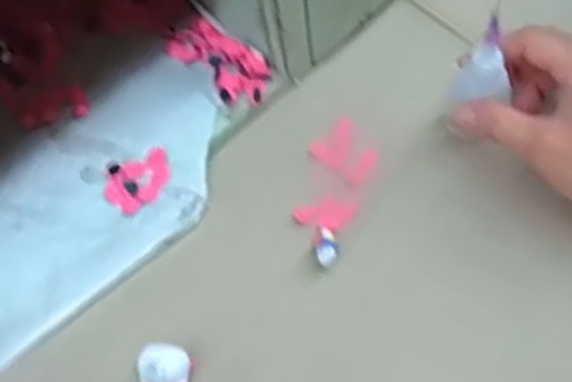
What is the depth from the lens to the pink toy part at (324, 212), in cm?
47.4
